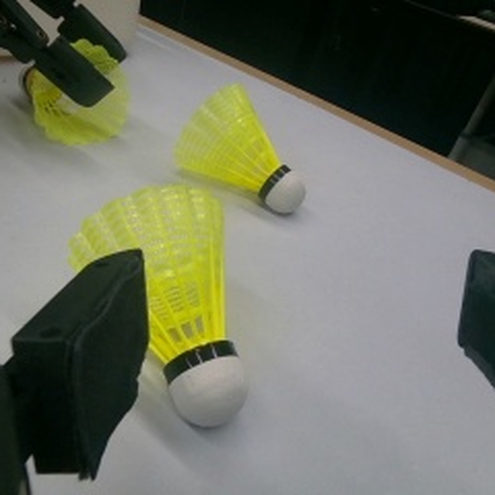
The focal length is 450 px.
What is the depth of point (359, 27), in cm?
145.1
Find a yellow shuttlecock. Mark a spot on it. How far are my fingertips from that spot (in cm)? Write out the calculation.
Where the fingertips would meet: pixel (300, 273), depth ≈ 11.2 cm
Yellow shuttlecock: pixel (163, 221), depth ≈ 16.5 cm
Ahead = object depth - fingertip depth = 16.5 - 11.2 = 5.3 cm
Right of the fingertips ≈ -4.6 cm
Down from the fingertips ≈ -1.6 cm
Straight-line distance = sqrt(ahead^2 + right^2 + down^2) = sqrt(5.3^2 + (-4.6)^2 + (-1.6)^2) = 7.2 cm
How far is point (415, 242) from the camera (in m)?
0.30
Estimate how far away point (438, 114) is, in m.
1.57
